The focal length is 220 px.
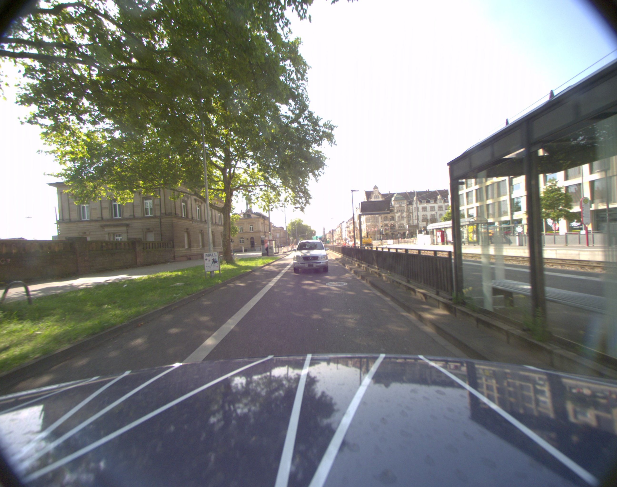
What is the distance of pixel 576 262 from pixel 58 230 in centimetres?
4434

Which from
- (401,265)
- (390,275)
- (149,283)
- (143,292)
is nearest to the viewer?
(401,265)

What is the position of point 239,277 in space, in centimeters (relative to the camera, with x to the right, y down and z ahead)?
(-349, 156, 1080)

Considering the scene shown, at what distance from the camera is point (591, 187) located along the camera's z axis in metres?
27.7

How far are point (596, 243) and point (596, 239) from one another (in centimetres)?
28

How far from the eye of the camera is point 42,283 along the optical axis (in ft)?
40.0

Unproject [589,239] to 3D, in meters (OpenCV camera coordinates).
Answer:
(17.79, -0.41, 13.78)

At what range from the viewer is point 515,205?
147 feet

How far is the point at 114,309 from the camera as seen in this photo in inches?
228

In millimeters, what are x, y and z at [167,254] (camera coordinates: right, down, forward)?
(-15175, 916, 23106)

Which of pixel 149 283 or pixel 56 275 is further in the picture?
pixel 56 275

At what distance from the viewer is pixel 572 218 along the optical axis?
81.9ft

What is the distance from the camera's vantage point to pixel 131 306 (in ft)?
19.6

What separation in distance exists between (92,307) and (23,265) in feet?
35.5

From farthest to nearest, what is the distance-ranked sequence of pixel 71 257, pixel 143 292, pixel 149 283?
pixel 71 257 > pixel 149 283 > pixel 143 292

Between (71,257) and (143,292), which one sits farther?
(71,257)

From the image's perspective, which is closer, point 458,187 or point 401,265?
point 458,187

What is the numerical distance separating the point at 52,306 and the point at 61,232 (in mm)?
27661

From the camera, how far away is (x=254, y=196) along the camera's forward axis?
2544 cm

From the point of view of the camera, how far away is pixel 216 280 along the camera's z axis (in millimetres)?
9781

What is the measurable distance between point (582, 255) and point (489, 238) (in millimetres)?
13308

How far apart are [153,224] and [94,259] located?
380 inches

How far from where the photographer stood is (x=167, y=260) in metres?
23.0
